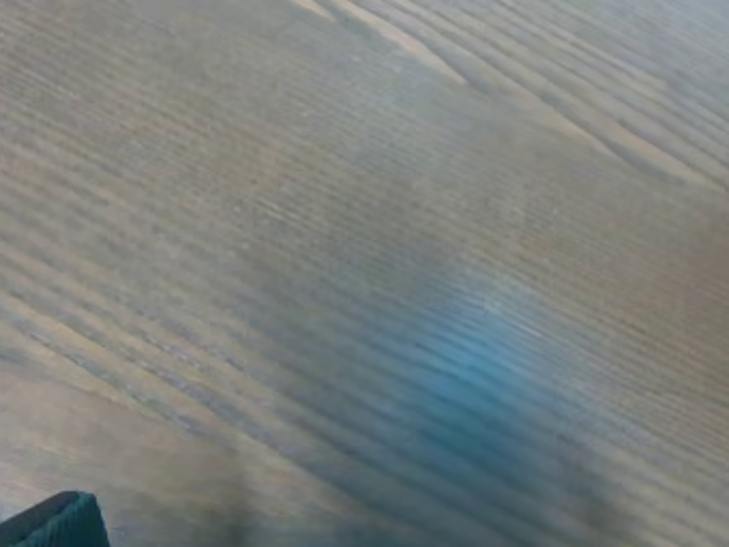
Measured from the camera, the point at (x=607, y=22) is 34.9 cm away.
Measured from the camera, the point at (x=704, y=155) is 31.2 cm away.
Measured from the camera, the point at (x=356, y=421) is 20.6 cm away.
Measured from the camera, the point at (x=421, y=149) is 26.9 cm away.
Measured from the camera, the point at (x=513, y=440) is 21.4 cm away.
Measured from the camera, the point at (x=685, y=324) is 25.6 cm away.
